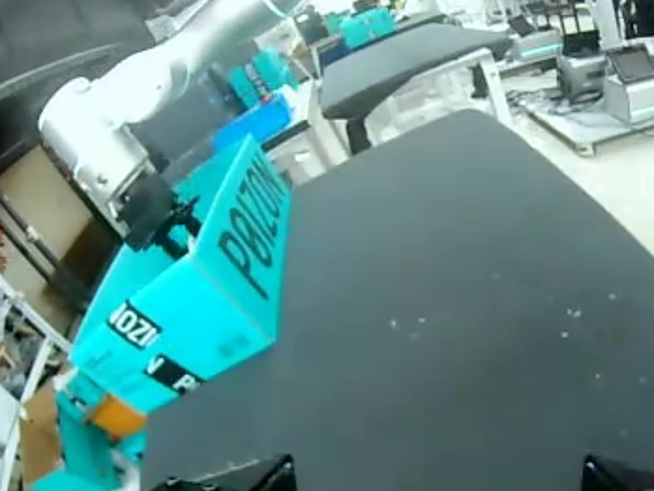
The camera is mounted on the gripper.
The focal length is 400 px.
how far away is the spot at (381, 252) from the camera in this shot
0.494 meters
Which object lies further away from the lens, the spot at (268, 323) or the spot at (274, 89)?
the spot at (274, 89)
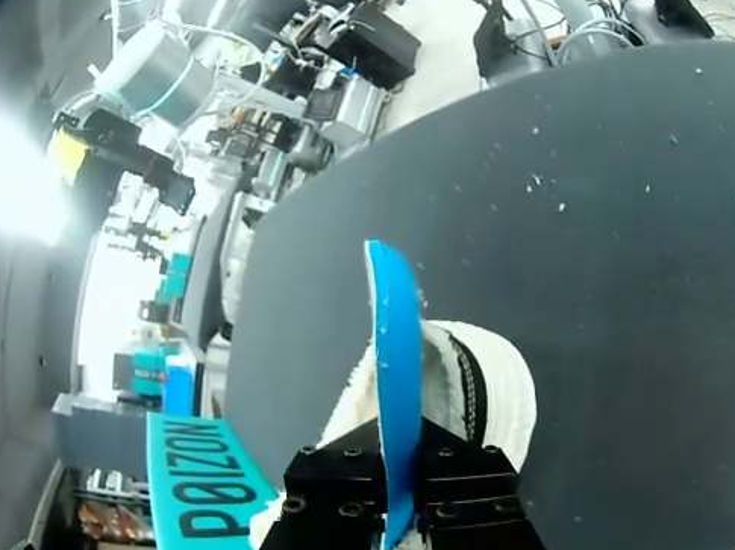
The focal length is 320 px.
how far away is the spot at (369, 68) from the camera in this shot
1.802 meters
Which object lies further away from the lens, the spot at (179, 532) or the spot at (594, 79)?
the spot at (179, 532)
